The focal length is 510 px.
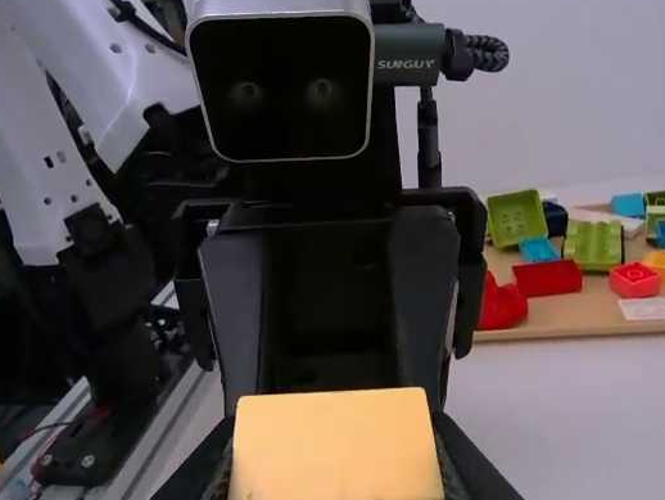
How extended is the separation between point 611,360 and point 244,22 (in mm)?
432

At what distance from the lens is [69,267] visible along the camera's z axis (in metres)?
0.363

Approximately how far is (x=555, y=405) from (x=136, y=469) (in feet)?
1.130

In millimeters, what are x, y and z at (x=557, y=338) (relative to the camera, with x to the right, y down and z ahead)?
(209, 82, 464)

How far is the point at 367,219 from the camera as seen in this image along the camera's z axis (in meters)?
0.149

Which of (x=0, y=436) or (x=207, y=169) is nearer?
(x=207, y=169)

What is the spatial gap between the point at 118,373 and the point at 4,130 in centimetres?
21.1

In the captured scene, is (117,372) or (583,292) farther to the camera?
(583,292)

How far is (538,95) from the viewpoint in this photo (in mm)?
737

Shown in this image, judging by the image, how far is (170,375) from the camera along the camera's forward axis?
1.558 ft

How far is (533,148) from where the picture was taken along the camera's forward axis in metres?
0.770

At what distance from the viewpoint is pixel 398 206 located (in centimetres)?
16.4

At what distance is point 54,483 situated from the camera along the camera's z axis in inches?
16.08

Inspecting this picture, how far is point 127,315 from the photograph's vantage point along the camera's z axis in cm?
40.9

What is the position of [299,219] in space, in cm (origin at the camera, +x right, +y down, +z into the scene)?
(-1.0, -0.9, 15.0)

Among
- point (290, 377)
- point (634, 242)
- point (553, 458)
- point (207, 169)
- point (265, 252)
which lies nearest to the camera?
point (265, 252)

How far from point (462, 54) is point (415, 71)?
0.046 ft
